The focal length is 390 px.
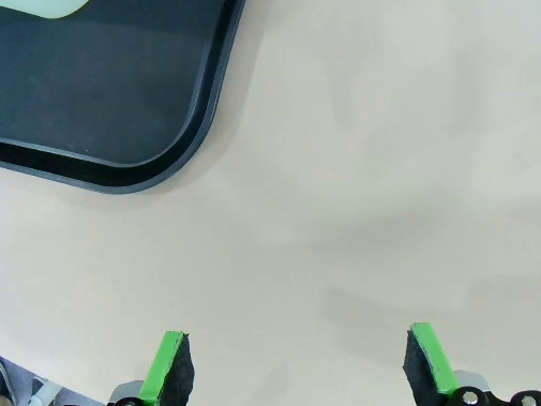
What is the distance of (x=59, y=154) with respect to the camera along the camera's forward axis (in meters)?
0.219

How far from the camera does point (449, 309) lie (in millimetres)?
220

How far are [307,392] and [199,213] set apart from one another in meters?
0.136

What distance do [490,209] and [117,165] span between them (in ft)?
0.737

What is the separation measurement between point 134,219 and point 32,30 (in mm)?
149

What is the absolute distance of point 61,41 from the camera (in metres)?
0.208

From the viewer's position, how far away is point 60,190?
8.84 inches

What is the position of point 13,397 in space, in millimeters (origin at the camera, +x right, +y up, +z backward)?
(-1130, -806, -1257)

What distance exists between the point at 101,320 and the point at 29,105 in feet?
0.495

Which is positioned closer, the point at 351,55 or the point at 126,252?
the point at 351,55

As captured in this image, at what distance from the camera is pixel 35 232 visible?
0.756ft

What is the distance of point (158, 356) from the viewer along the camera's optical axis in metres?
0.113

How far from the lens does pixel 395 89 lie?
20.3 centimetres

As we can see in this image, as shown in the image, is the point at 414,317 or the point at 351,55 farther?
the point at 414,317

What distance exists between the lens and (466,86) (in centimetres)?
19.9

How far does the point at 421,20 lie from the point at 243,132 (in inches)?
4.79

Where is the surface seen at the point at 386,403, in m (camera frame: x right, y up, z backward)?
(0.078, -0.137, -0.233)

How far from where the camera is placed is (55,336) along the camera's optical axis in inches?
9.54

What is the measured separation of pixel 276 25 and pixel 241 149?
0.073m

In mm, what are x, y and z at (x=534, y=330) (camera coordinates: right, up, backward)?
(185, -88, -218)

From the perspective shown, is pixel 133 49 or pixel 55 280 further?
pixel 55 280
